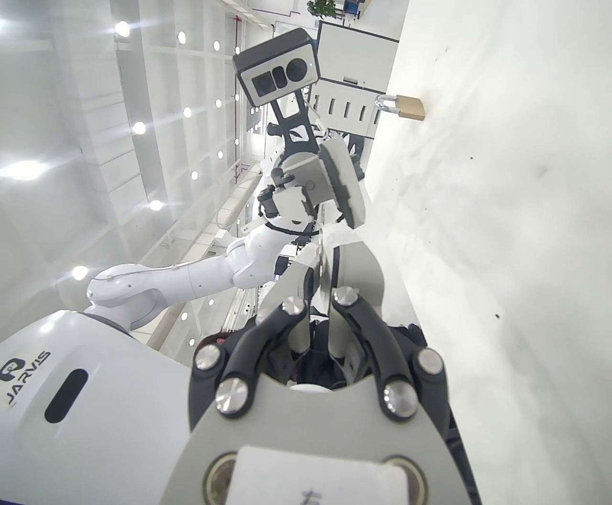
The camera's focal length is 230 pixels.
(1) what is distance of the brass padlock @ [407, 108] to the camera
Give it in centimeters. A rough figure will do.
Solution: 31
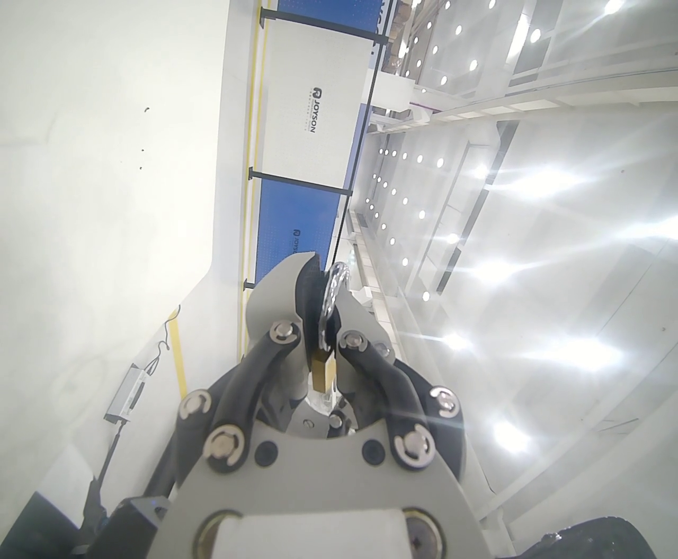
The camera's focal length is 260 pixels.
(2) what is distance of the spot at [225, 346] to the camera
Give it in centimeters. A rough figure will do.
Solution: 301
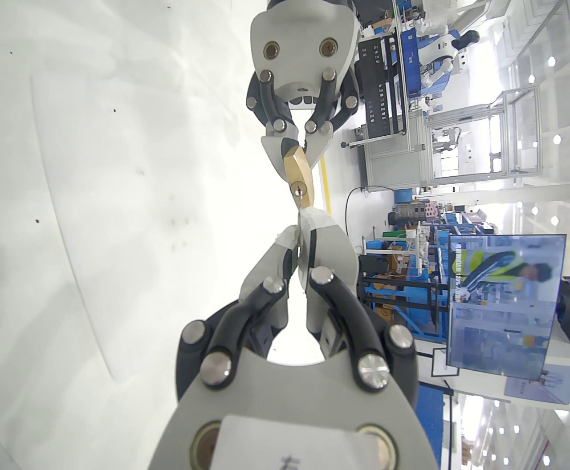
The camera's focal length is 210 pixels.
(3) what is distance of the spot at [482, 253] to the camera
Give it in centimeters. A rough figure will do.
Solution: 163
